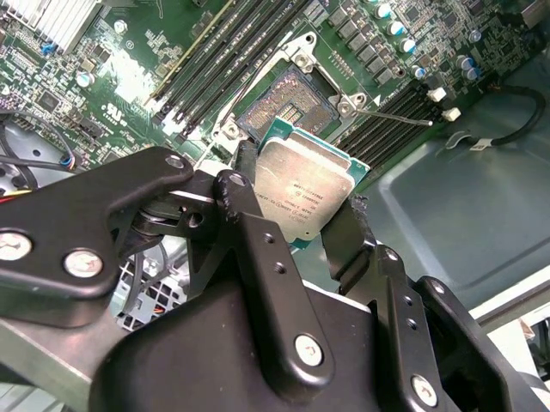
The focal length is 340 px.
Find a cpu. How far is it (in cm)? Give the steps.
Pixel: (302, 172)
Endpoints: (256, 162), (337, 209)
Size in the image = sqrt((337 - 256)**2 + (209 - 162)**2) = 94 px
Actual size ~ 4.1 cm
Distance = focal length * actual size / size in the image = 340 * 4.1 / 94 = 14.8 cm
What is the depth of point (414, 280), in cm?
19.4
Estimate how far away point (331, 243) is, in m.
0.146
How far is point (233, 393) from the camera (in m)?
0.057
